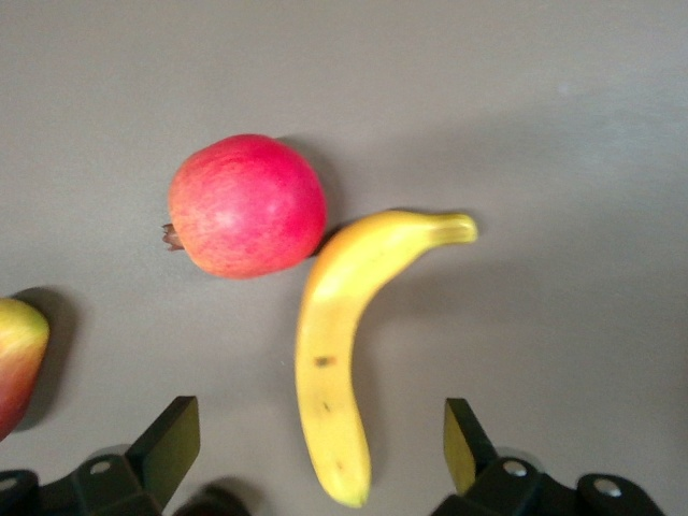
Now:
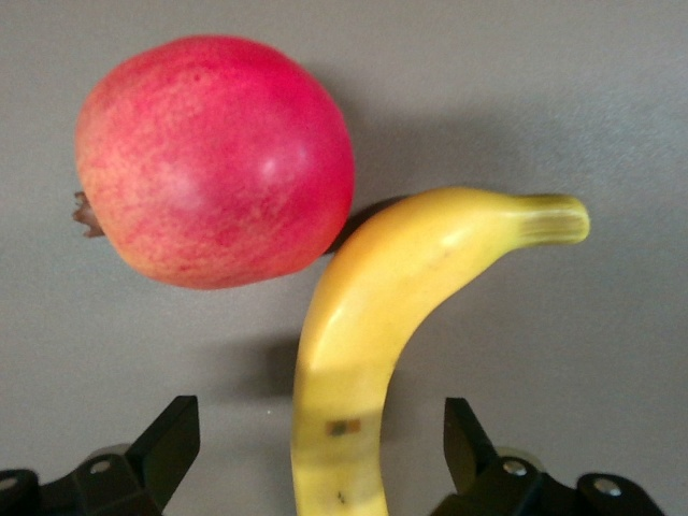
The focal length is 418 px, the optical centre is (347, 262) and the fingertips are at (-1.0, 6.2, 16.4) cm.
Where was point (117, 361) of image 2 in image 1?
[180, 329]
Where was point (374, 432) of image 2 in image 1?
[346, 365]
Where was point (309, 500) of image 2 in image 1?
[306, 410]
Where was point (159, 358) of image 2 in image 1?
[209, 327]
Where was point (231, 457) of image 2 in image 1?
[259, 395]
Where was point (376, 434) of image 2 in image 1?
[347, 366]
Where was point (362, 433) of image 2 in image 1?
[338, 365]
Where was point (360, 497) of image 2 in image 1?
[339, 407]
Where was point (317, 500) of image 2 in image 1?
[312, 409]
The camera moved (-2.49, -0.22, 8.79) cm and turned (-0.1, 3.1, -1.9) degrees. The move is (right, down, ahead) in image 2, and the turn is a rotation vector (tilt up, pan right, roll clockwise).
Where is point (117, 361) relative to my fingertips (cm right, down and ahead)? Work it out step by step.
In image 1: (180, 329)
Lens distortion: small
Corrected for the turn = (180, 329) rotated by (0.1, -3.1, 1.9) degrees = (151, 324)
Disparity in y = 324 - 361 = -37 px
Pixels from centre = 324 - 262 = 62 px
Depth = (focal length * move down - pixels from centre * move ahead) / disparity = (418 * (-0.22) - 62 * 8.79) / (-37) = (-91.96 - 544.98) / (-37) = -636.94 / (-37) = 17.2 cm
Right of the camera = (x - centre x) * depth / focal length = (117 - 347) * 17.2 / 418 = -9.5 cm
Down from the camera = (y - centre y) * depth / focal length = (361 - 262) * 17.2 / 418 = 4.1 cm
From the fingertips = (right, down, depth) - fingertips = (-9.5, 4.1, 17.2) - (-1.0, 6.2, 16.4) = (-8.5, -2.1, 0.8) cm
Between the fingers? no
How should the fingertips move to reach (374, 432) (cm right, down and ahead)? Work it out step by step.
In image 1: (346, 365)
Lens distortion: small
Corrected for the turn = (346, 365) rotated by (0.1, -3.1, 1.9) degrees = (320, 364)
Disparity in y = 364 - 432 = -68 px
Pixels from centre = 364 - 262 = 102 px
Depth = (focal length * move down - pixels from centre * move ahead) / disparity = (418 * (-0.22) - 102 * 8.79) / (-68) = (-91.96 - 896.58) / (-68) = -988.54 / (-68) = 14.5 cm
Right of the camera = (x - centre x) * depth / focal length = (374 - 347) * 14.5 / 418 = 0.9 cm
Down from the camera = (y - centre y) * depth / focal length = (432 - 262) * 14.5 / 418 = 5.9 cm
From the fingertips = (right, down, depth) - fingertips = (0.9, 5.9, 14.5) - (-1.0, 6.2, 16.4) = (1.9, -0.3, -1.9) cm
Between the fingers? yes
